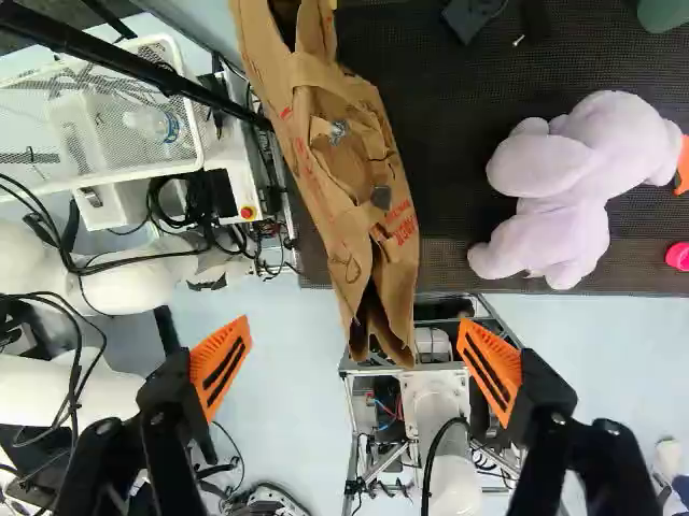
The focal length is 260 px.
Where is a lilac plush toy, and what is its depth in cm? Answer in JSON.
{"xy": [573, 161], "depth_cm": 29.3}
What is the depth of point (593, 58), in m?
0.386
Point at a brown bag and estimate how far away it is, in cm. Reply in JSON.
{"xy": [319, 115], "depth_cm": 20.2}
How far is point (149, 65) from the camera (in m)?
0.309
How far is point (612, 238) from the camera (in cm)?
47.1
